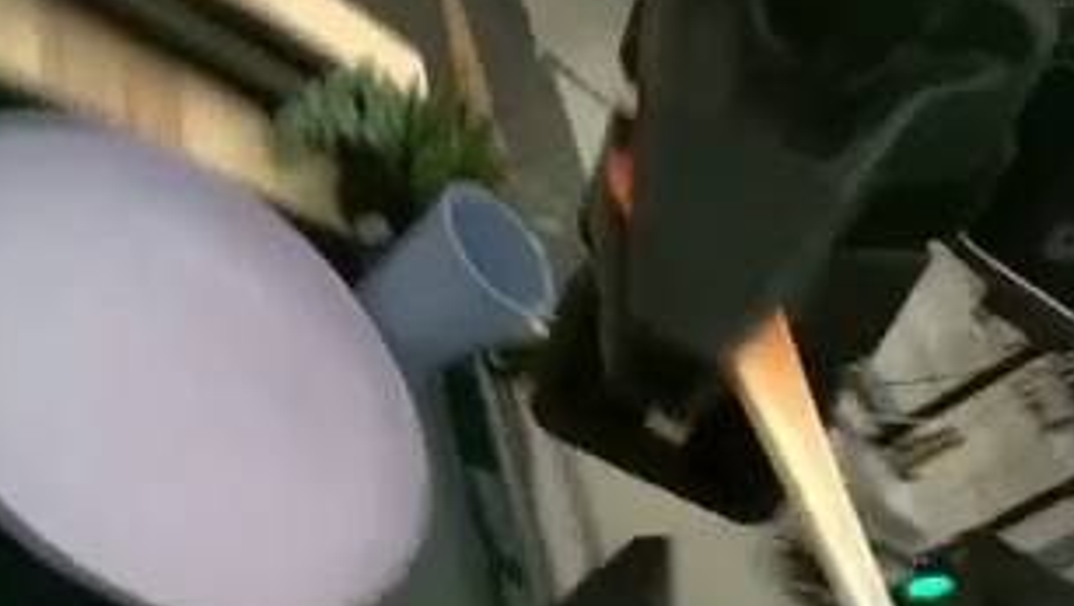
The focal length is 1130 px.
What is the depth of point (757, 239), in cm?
14.8
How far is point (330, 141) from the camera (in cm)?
72.3
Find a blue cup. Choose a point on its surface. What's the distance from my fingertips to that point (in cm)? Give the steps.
Where the fingertips would meet: pixel (812, 590), depth ~ 10.9 cm
Blue cup: pixel (463, 274), depth ~ 63.6 cm
Forward = object depth - fingertip depth = 63.6 - 10.9 = 52.7 cm
Right of the fingertips ~ -14.5 cm
Down from the fingertips ~ -8.8 cm
Straight-line distance = sqrt(forward**2 + right**2 + down**2) = sqrt(52.7**2 + (-14.5)**2 + (-8.8)**2) = 55.4 cm
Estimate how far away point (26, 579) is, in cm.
42.5
